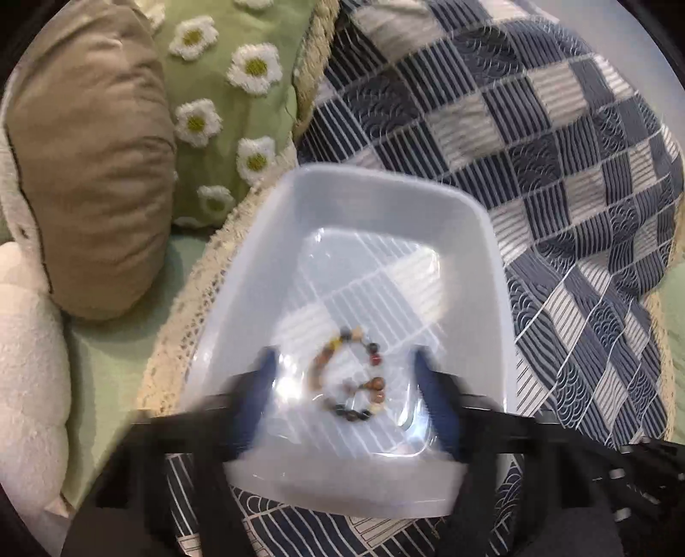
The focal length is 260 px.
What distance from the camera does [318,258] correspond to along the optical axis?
0.28 meters

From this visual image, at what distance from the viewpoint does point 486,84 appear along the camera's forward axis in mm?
191

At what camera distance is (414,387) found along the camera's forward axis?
0.21m

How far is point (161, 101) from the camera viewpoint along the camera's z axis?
105 millimetres

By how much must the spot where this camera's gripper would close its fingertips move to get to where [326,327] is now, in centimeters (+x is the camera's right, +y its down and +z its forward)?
(-1.4, 0.3, 10.3)

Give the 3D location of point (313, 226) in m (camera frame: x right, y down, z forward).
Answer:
(-0.032, -0.065, 0.287)

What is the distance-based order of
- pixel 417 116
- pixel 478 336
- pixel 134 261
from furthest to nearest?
pixel 417 116 > pixel 478 336 > pixel 134 261

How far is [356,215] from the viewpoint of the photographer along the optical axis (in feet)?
0.93

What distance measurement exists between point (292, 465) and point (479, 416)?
0.535ft

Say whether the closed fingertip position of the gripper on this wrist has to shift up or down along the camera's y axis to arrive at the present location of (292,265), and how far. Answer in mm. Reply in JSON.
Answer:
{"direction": "up", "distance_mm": 55}

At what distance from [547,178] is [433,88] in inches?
7.20

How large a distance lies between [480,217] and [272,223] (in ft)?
0.64

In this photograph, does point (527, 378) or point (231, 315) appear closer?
point (231, 315)

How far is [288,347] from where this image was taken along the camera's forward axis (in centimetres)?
22.1

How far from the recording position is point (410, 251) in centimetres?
28.6

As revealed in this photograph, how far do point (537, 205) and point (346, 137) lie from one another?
0.855 ft

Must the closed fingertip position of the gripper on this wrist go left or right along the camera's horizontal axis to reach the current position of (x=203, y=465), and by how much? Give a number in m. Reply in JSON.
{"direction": "left", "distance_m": 0.035}

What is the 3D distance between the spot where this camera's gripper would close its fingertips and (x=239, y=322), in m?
0.08

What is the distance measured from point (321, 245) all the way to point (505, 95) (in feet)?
0.92

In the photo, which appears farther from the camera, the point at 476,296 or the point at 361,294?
the point at 361,294

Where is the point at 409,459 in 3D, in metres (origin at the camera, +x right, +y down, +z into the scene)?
(0.054, 0.141, 0.174)

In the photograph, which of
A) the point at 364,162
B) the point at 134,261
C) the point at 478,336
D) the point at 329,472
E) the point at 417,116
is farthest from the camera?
the point at 364,162

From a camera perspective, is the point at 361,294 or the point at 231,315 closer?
the point at 231,315

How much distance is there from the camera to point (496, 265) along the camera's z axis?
19.8cm

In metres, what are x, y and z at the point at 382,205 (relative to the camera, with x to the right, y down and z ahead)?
(0.044, -0.085, 0.269)

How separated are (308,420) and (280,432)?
0.083ft

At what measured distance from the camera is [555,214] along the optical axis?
0.26 metres
